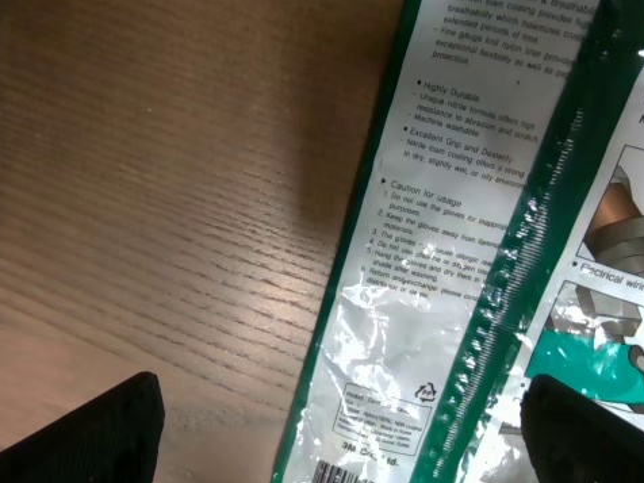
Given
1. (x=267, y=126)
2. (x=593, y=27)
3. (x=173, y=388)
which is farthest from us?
(x=173, y=388)

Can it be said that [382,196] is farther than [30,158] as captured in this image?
No

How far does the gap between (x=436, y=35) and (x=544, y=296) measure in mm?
94

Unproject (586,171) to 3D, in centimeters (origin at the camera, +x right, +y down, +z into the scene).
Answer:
(8.4, -2.2, 13.6)

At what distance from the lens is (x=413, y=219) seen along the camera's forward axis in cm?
14.9

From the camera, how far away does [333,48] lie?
0.149 meters

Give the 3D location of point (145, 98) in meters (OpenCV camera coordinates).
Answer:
(-0.064, -0.052, 0.162)

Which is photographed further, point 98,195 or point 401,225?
point 98,195

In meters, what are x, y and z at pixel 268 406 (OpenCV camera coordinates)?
(-0.022, 0.069, 0.185)

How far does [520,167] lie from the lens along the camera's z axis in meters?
0.139

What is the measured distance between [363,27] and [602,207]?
0.098m

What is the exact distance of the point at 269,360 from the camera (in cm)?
18.0

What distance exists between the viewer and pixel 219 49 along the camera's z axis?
0.155 metres

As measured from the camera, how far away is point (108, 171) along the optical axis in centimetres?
17.1

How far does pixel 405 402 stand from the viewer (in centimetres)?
16.5

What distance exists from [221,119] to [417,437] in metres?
0.140

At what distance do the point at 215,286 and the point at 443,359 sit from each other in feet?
0.301

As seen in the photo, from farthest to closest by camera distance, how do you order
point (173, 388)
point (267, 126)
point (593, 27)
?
1. point (173, 388)
2. point (267, 126)
3. point (593, 27)

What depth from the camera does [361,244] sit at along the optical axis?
15.5cm

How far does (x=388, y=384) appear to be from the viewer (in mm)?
164

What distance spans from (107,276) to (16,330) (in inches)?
2.06

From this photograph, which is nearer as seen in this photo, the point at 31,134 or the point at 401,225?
the point at 401,225

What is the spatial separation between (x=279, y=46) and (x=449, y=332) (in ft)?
0.384
